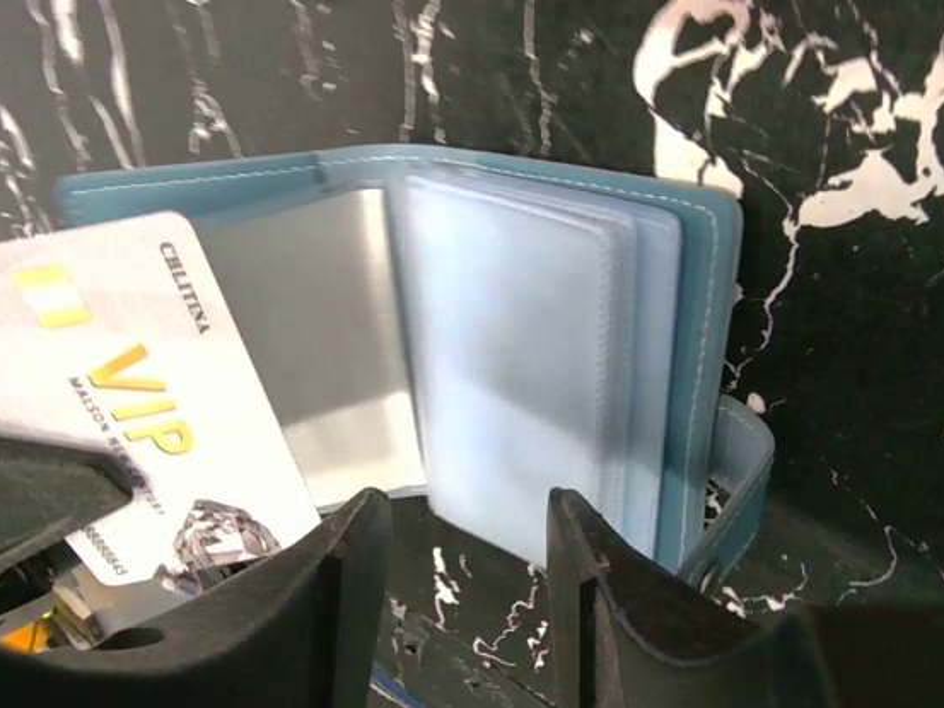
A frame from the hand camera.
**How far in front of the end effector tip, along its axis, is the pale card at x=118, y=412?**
1.2 centimeters

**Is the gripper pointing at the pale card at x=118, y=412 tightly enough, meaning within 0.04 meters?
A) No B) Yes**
A

